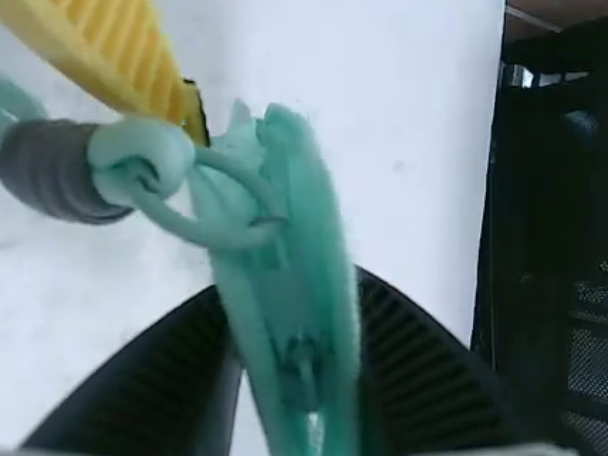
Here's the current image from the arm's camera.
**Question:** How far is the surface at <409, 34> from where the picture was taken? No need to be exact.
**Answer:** About 51 cm

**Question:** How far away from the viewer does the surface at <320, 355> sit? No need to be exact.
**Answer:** About 12 cm

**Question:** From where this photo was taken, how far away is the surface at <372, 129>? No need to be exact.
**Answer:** About 48 cm

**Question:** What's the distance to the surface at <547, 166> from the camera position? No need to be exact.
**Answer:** About 73 cm

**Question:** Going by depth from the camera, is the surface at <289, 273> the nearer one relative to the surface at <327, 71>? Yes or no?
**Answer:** Yes

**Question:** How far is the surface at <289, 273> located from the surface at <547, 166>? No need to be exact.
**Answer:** About 68 cm

